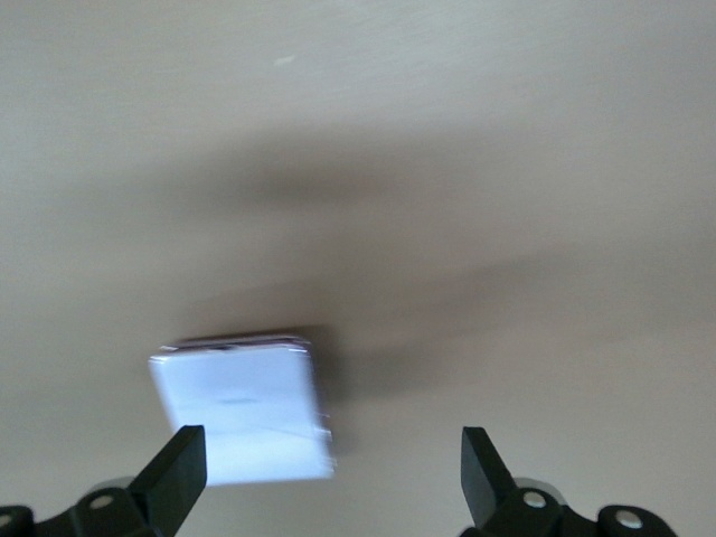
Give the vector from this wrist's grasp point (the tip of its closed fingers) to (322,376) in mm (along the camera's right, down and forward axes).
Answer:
(-10, -8, 65)

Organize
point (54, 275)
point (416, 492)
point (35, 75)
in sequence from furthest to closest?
1. point (416, 492)
2. point (54, 275)
3. point (35, 75)

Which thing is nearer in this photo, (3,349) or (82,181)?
(82,181)

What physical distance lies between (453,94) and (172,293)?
0.518 ft

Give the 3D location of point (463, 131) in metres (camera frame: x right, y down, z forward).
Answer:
(0.044, -0.061, 0.185)

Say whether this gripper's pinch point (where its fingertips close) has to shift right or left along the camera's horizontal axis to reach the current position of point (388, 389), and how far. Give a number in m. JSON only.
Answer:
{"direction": "right", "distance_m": 0.025}

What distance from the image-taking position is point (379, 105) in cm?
18.1

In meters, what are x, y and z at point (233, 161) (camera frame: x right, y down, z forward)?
(-0.056, -0.048, 0.188)

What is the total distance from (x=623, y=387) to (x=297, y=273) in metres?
0.186

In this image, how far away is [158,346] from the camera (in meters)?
0.221

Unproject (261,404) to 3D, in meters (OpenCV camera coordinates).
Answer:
(-0.050, 0.065, 0.215)

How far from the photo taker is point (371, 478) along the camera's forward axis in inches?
10.04

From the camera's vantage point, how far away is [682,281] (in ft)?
0.693

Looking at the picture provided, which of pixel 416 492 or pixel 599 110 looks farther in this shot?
pixel 416 492

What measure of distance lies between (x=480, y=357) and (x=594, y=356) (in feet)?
0.198

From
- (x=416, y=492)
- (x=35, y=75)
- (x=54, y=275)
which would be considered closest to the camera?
(x=35, y=75)

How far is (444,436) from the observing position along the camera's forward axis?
0.801 feet

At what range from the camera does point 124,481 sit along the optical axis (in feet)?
0.826

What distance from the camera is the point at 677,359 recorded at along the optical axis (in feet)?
0.748

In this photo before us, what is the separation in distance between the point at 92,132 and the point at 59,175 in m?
0.025

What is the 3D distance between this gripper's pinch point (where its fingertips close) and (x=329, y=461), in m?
0.098

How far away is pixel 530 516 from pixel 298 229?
0.470 ft

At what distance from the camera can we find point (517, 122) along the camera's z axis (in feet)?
0.603

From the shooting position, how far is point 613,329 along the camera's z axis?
0.220m

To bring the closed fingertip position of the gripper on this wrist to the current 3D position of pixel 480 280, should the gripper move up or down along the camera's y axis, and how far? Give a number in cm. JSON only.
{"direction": "up", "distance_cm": 5.9}

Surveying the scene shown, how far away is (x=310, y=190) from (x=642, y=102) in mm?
146

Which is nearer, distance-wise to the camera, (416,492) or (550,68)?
(550,68)
